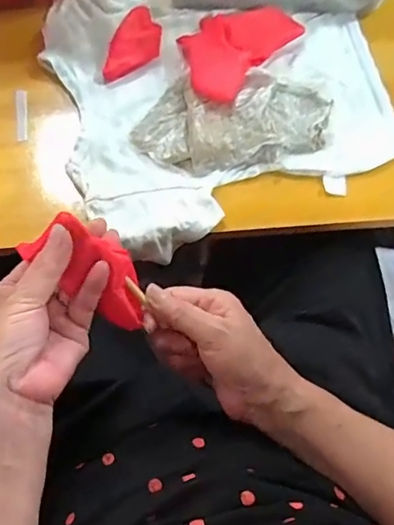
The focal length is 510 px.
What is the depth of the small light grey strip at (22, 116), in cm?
50.1
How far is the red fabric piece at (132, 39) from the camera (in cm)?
51.8
